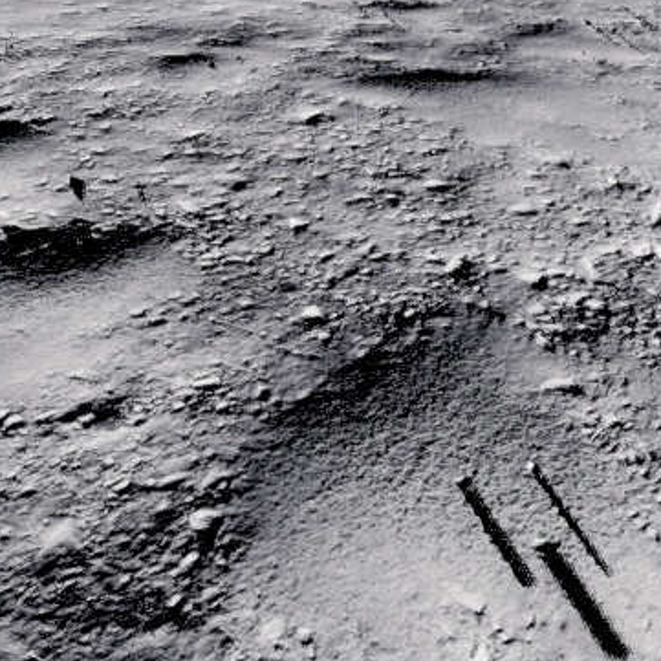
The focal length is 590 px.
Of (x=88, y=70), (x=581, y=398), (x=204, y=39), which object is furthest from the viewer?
(x=204, y=39)

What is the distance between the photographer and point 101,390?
4.81ft

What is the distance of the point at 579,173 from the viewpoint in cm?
248

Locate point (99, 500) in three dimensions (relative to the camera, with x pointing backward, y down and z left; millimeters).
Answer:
(-1220, 358, 475)

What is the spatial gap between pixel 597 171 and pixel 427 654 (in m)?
2.20

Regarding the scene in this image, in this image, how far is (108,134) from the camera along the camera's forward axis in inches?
104

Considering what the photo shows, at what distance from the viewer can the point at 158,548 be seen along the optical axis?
113 centimetres

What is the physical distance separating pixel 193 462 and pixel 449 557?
588mm

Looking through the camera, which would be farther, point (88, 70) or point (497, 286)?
point (88, 70)

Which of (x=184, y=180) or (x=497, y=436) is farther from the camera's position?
(x=184, y=180)

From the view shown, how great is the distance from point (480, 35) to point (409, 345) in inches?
142

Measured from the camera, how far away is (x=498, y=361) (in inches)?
61.6

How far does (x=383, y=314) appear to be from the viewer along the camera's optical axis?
1.72 metres

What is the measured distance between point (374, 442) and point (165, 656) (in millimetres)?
607

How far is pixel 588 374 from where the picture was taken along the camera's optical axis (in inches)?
60.1

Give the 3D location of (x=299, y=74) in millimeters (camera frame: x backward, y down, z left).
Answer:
(-3382, -1409, 162)

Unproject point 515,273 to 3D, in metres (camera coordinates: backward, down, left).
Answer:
(-1.89, -0.18, -0.61)

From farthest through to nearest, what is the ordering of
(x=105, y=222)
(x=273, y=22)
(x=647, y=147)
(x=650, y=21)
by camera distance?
(x=650, y=21) > (x=273, y=22) > (x=647, y=147) > (x=105, y=222)

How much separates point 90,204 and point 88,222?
7.1 inches

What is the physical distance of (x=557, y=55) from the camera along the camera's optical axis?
13.1 ft

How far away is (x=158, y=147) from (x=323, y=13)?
2.64 metres

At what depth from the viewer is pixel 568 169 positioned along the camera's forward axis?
8.22 feet

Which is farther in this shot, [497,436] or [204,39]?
[204,39]
